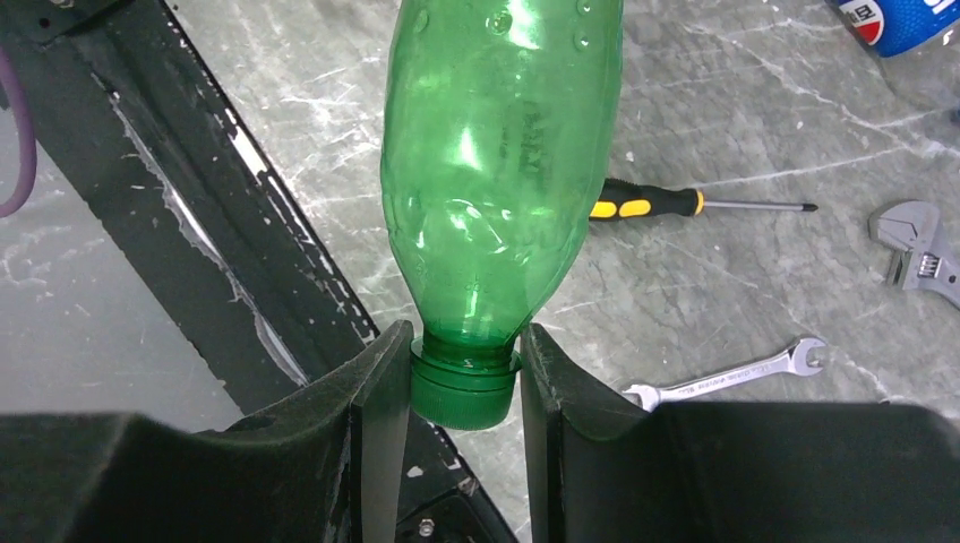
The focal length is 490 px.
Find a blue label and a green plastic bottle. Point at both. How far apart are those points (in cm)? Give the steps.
Blue label: pixel (908, 27), depth ≈ 31.4 cm
Green plastic bottle: pixel (505, 65), depth ≈ 10.7 cm
Gap in the image plane ≈ 29.0 cm
Depth gap = 31.4 − 10.7 = 20.7 cm
Total distance = √(gap in the image plane² + depth gap²) = √(29.0² + 20.7²) = 35.6 cm
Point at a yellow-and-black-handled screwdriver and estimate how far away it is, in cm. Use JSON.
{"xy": [628, 200], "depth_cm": 33.4}
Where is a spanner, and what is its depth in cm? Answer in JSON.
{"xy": [788, 362], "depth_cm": 38.6}
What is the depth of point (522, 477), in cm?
39.0
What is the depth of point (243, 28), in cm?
32.6
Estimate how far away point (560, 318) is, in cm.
37.2
